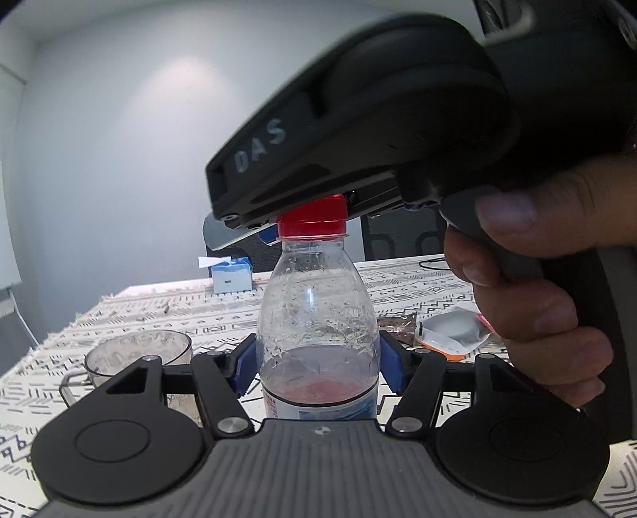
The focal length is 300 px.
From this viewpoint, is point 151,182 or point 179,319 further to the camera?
point 151,182

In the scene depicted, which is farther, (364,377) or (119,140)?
(119,140)

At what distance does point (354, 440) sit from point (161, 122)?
2.17m

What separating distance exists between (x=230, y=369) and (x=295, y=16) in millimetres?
2647

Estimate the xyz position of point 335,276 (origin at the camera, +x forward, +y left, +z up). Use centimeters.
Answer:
(11.4, -0.6, -0.3)

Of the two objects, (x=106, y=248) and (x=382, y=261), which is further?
(x=106, y=248)

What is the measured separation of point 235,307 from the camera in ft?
2.02

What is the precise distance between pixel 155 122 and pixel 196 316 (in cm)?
176.0

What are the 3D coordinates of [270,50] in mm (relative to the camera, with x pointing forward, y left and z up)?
(1727, 375, 1626)

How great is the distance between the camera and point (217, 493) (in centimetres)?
3.9

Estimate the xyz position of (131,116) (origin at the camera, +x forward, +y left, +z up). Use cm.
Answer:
(154.0, 132.9, 106.5)

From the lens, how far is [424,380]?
8.2 cm

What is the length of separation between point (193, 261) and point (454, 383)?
1.92 m

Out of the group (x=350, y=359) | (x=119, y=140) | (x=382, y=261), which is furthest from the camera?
(x=119, y=140)

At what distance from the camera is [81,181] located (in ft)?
4.89

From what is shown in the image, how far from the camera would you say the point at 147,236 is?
168.9 centimetres

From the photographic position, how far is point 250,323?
51.7 cm

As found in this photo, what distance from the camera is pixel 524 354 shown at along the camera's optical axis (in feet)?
0.25

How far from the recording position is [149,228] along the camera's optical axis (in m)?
1.69

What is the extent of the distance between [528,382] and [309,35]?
2.54 meters

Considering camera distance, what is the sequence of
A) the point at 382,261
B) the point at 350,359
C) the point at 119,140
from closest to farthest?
the point at 350,359 < the point at 382,261 < the point at 119,140

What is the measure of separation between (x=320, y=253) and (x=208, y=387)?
0.212ft

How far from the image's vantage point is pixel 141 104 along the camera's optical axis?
154.9cm
